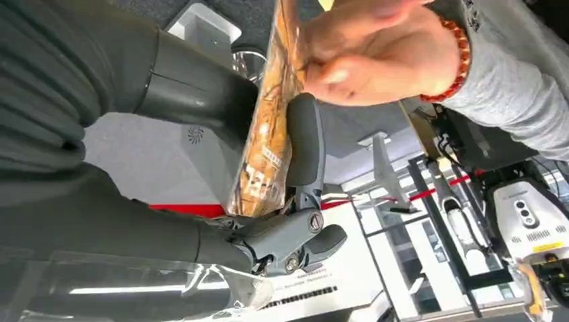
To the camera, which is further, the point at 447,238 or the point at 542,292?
the point at 447,238

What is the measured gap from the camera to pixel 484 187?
5.104ft

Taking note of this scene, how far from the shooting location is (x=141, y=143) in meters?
2.013

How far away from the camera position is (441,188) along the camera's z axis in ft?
5.508

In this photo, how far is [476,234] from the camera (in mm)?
1568

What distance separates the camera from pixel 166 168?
97.62 inches

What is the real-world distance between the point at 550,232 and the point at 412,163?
4233 mm

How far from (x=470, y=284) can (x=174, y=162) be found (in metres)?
5.269

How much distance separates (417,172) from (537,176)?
158.99 inches

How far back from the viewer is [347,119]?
282.8 cm

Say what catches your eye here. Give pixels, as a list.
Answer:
- card (268,133)

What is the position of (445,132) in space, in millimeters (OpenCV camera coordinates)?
(947, -181, 1709)

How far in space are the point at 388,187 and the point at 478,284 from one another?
3.210 metres

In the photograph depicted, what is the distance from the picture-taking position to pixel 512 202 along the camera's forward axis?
56.08 inches

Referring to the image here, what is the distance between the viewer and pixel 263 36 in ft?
4.802

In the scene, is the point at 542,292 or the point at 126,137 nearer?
the point at 542,292

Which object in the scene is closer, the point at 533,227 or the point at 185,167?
the point at 533,227

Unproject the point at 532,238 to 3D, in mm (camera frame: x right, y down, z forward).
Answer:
(1174, 359, 1364)
